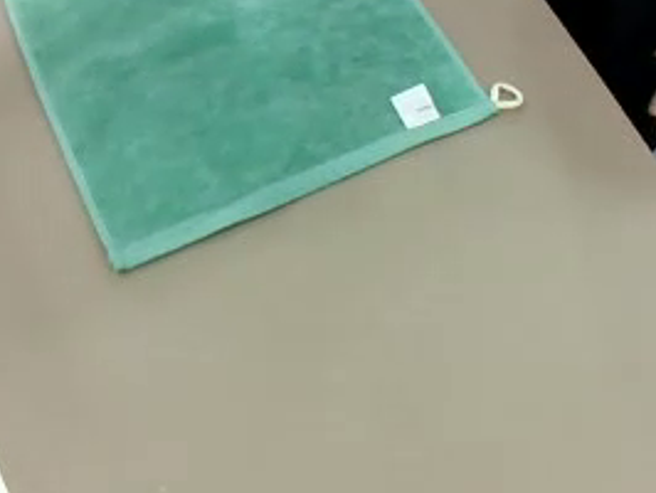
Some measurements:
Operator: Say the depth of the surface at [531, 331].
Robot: Estimated at 67.6 cm.
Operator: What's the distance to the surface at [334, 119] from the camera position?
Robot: Its depth is about 73.9 cm.
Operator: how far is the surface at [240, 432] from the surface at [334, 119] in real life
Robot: About 27.1 cm, straight-line.
